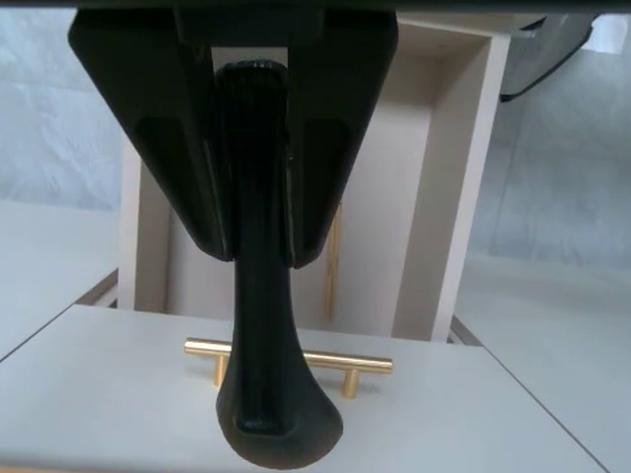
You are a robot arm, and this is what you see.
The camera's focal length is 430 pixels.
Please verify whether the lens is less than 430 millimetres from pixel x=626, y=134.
No
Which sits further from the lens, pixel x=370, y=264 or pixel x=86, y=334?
Pixel x=370, y=264
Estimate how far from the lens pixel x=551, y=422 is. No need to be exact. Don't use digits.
Three hundred seven millimetres
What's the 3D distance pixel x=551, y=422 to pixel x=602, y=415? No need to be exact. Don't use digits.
Fifty millimetres
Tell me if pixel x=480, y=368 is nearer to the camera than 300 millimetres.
No
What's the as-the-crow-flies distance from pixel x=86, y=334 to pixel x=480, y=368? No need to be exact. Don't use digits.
Three hundred thirty-five millimetres
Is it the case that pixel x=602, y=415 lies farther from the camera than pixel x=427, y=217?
No
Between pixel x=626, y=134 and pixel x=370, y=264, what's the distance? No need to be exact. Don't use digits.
Seven hundred sixty-one millimetres
